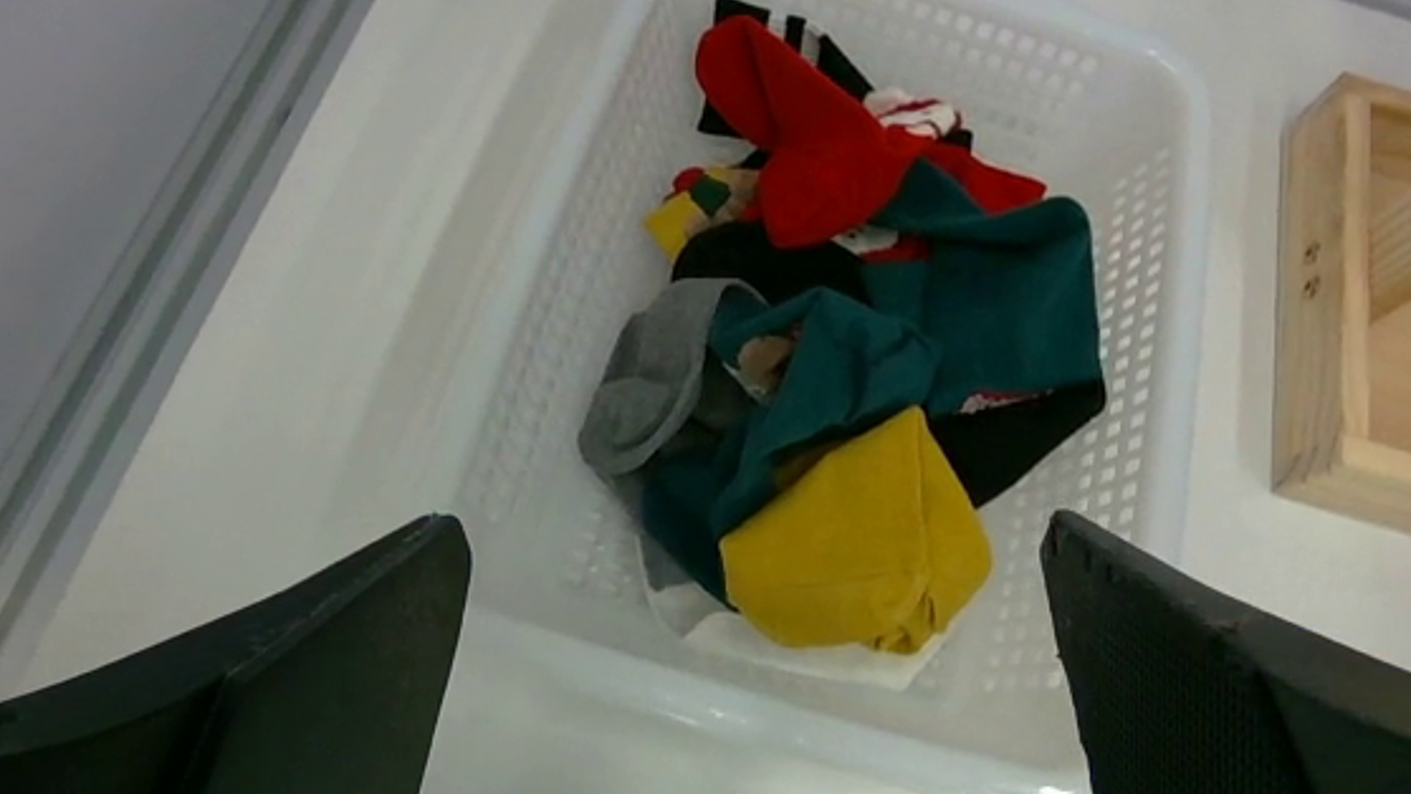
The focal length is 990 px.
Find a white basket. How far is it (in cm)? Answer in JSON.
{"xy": [1070, 99], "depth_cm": 47.6}
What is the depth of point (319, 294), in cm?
46.3
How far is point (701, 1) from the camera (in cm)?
46.2
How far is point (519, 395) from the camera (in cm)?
37.5
